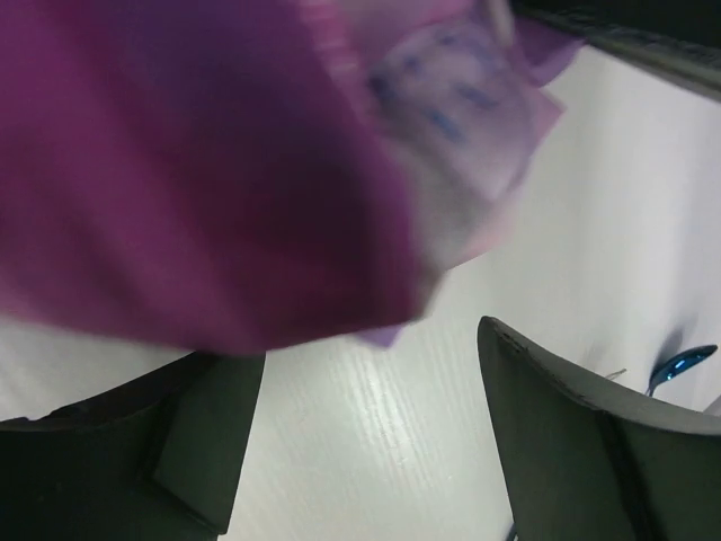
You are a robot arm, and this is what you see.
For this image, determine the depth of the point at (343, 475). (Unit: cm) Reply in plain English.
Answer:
Roughly 19.0 cm from the viewpoint.
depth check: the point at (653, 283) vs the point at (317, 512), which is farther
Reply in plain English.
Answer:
Probably the point at (653, 283).
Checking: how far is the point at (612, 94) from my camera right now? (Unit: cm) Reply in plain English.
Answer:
Roughly 19.1 cm.
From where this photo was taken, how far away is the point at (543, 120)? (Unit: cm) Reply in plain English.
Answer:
Depth: 17.3 cm.
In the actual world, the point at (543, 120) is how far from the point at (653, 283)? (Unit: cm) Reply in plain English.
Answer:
My estimate is 17.4 cm.
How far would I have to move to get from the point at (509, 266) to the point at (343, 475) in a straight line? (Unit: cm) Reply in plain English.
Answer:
roughly 11.8 cm
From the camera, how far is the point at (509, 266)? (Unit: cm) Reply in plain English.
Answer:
Estimated at 19.9 cm.
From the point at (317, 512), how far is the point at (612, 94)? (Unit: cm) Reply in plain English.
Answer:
roughly 22.4 cm
